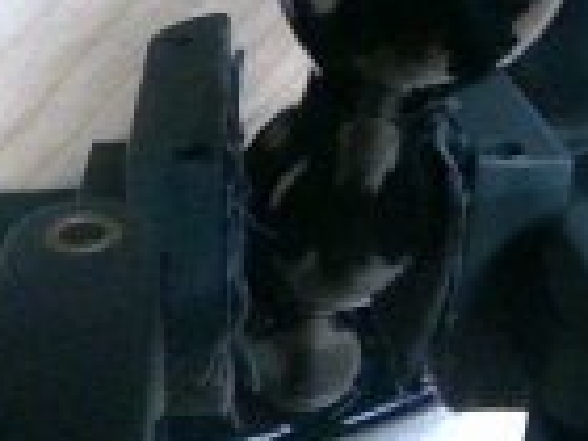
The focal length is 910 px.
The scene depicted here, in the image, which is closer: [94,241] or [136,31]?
[94,241]

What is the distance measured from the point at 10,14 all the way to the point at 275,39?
43 millimetres

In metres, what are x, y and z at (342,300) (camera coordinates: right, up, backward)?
(0.005, -0.008, -0.093)

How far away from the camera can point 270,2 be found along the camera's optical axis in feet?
0.494

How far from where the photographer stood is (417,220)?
0.286 feet

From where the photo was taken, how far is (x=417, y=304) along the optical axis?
0.297 feet

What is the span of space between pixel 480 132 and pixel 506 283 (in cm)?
1.4

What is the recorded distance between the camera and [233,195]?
0.085 m

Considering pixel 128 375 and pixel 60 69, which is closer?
pixel 128 375

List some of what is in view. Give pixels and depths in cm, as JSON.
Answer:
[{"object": "thin beaded stem", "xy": [342, 224], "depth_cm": 8.7}]

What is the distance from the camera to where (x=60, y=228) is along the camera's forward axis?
0.076 m

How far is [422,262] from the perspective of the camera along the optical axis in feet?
0.292

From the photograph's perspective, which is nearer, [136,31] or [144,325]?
[144,325]

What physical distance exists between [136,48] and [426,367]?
0.074 m

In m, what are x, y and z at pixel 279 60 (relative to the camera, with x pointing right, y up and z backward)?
(-0.002, 0.025, -0.140)

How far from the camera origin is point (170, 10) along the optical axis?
0.147 m

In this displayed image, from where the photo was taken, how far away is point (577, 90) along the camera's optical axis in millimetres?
134

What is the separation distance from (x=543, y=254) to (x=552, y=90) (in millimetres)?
59
